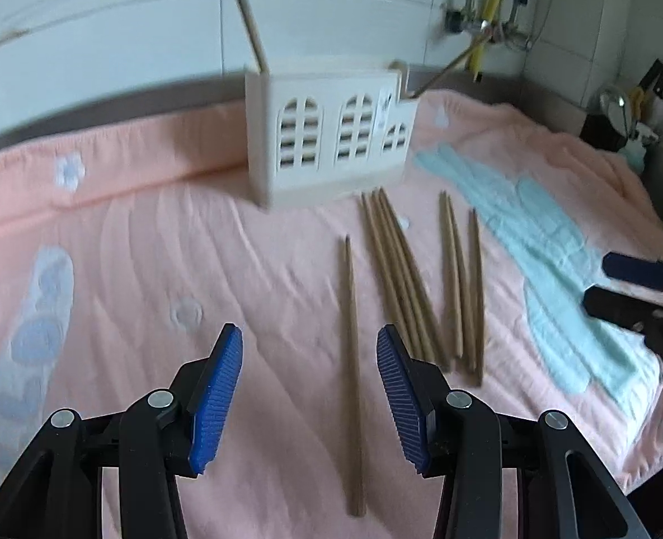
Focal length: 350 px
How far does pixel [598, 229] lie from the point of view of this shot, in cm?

39 centimeters

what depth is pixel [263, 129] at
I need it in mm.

290 millimeters

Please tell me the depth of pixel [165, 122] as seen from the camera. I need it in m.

0.33 meters

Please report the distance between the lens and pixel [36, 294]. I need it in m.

0.23 meters

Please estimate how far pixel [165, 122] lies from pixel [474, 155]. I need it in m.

0.46 meters

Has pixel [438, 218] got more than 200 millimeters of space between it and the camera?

yes

